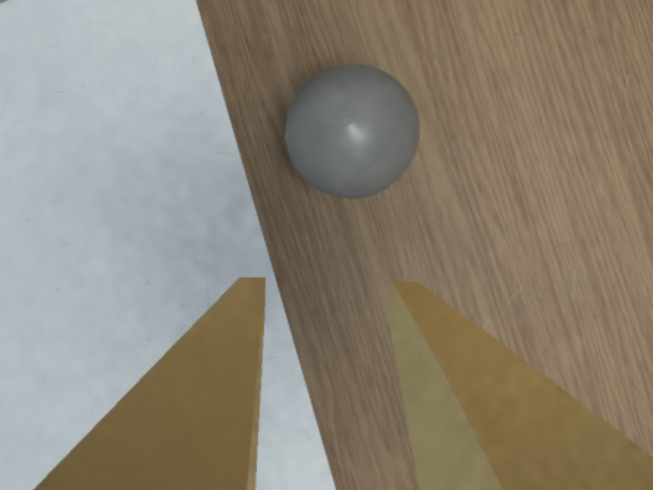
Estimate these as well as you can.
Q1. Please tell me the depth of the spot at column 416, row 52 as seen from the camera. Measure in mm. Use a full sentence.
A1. The z-distance from the camera to the spot at column 416, row 52 is 296mm.

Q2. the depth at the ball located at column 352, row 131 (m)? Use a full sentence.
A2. The range from the camera to the ball located at column 352, row 131 is 0.237m.

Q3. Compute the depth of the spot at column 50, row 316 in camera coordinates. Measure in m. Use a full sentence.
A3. The depth of the spot at column 50, row 316 is 0.327m.

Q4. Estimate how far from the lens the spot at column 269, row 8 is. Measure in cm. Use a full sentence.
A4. The distance between the lens and the spot at column 269, row 8 is 30.2cm.

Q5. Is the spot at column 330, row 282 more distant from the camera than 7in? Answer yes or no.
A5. yes

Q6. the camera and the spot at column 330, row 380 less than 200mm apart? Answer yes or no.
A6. no

